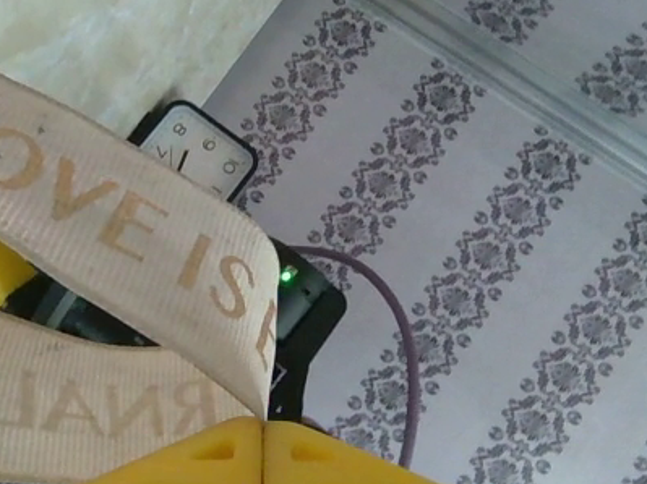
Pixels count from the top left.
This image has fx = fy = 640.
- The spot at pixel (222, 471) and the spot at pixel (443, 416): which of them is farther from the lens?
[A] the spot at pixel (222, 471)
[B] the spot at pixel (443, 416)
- B
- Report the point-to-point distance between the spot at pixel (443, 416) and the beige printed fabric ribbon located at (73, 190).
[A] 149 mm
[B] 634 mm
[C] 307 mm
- B
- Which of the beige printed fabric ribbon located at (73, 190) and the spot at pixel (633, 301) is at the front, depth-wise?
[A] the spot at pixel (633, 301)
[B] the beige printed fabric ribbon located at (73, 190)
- B
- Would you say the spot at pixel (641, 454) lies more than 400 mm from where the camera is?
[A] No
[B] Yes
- B
